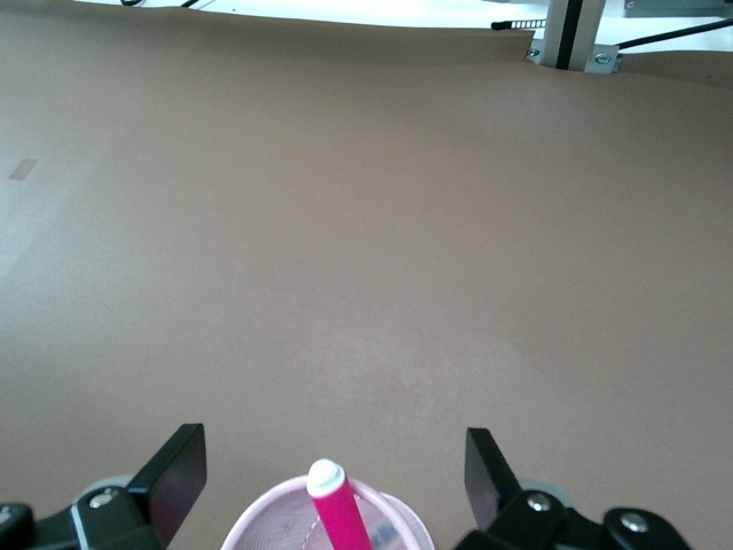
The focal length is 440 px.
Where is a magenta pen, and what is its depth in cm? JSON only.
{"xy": [329, 487], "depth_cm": 17.2}
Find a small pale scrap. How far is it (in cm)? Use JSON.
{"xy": [24, 169], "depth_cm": 48.7}
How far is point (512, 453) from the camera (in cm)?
26.5
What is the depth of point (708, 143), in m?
0.335
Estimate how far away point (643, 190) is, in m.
0.328
